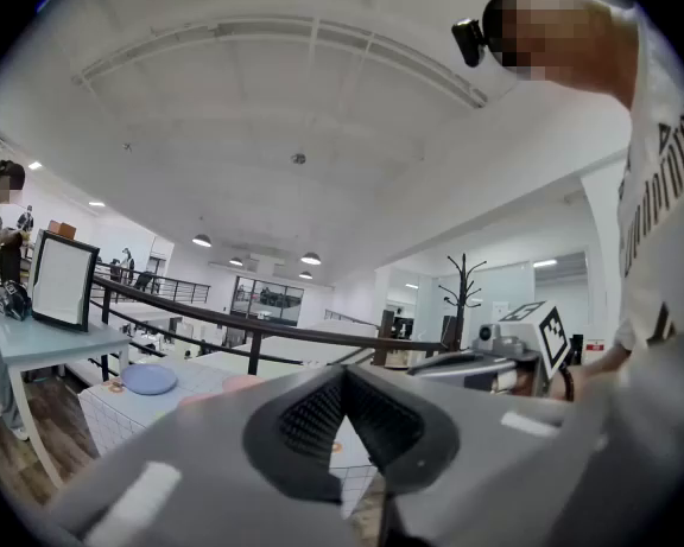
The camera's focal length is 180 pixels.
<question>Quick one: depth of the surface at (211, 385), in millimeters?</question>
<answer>The depth is 631 mm.</answer>
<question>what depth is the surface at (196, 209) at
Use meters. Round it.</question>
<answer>4.29 m.</answer>
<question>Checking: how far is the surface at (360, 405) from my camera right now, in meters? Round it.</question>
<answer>Close to 0.08 m.</answer>
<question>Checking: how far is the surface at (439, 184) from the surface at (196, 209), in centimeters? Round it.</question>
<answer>Roughly 605 cm in a straight line.</answer>
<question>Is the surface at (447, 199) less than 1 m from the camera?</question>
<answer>no</answer>
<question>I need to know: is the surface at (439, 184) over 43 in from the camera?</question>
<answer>yes</answer>
